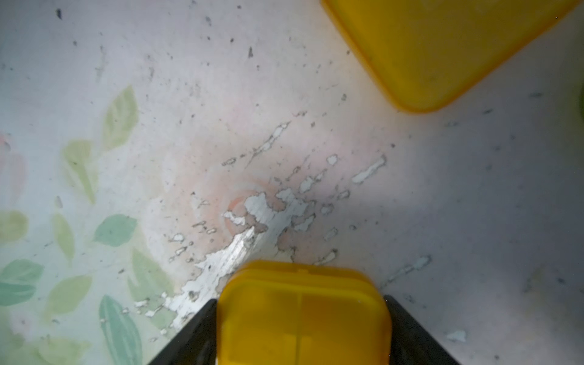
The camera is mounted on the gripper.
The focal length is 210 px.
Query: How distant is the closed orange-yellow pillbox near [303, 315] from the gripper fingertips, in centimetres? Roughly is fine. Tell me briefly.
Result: The distance separating the closed orange-yellow pillbox near [303, 315] from the fingertips is 2cm.
